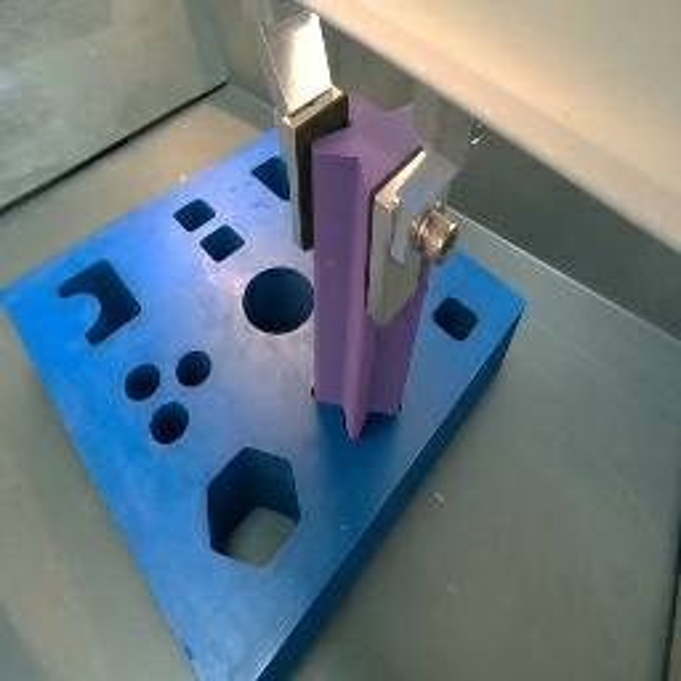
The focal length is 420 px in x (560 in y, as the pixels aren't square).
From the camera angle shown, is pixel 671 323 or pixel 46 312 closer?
pixel 46 312

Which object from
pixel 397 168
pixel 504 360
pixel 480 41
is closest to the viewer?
pixel 480 41

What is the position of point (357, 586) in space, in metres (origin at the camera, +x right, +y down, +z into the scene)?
(0.013, 0.095, 0.212)

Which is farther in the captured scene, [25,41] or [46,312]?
[25,41]

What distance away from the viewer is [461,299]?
0.25 meters

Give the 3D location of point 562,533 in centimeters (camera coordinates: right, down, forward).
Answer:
(12.8, 8.1, 22.9)

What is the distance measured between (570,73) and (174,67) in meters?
0.49

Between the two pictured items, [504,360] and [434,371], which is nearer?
[434,371]

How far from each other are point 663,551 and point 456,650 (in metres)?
0.13

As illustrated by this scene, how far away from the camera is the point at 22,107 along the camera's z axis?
0.37 metres

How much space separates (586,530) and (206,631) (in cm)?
20.4

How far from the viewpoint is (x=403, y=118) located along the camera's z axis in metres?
0.14

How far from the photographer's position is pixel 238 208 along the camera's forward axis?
0.29m

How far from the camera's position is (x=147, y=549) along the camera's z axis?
168 millimetres

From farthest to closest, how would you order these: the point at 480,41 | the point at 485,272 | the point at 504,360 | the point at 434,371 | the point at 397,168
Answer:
the point at 504,360 > the point at 485,272 > the point at 434,371 > the point at 397,168 > the point at 480,41

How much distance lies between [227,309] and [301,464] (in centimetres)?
8.8

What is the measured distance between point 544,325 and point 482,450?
0.340 ft

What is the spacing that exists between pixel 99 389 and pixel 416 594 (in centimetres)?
17.9

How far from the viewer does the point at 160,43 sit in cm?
44.9

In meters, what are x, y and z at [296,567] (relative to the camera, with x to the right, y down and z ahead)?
(-0.015, 0.069, 0.166)

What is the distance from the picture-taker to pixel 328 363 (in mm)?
183

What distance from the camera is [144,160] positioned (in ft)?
1.34

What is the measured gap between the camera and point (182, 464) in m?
0.19
